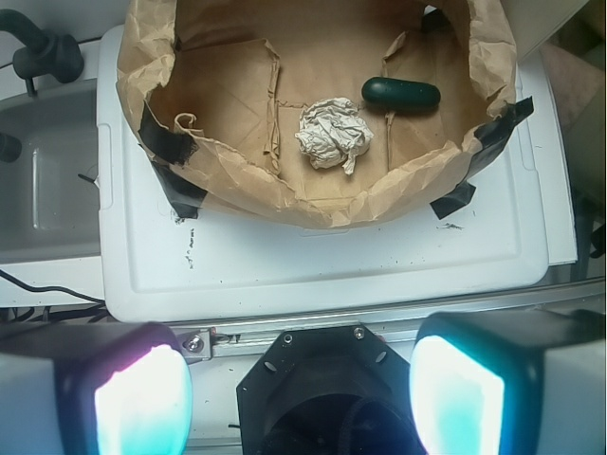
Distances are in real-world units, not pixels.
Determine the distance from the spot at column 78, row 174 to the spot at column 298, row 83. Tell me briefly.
Around 26.1 cm.
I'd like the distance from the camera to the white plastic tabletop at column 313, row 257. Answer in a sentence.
It's 27.8 cm away.
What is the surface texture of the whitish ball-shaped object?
It is crumpled and covered in creases.
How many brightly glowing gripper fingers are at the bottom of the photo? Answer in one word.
Two
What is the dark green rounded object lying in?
An open brown paper bag
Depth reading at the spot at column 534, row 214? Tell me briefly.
27.3 cm.
